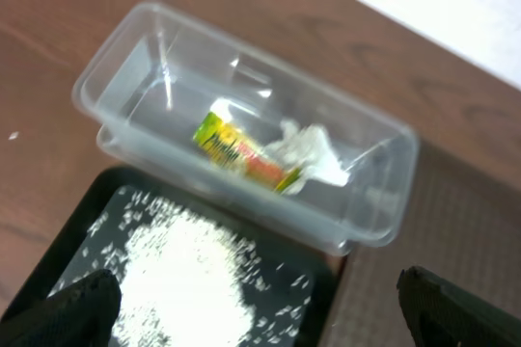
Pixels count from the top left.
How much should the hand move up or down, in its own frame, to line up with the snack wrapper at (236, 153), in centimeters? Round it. down by 7 centimeters
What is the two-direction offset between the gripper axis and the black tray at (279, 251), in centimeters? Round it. right by 3 centimeters and down by 17 centimeters
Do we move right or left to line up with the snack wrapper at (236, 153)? left
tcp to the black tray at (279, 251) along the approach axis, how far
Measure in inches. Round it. approx. 9 inches
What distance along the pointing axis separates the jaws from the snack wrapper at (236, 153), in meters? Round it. approx. 0.27 meters
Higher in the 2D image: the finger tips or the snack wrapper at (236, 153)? the snack wrapper at (236, 153)
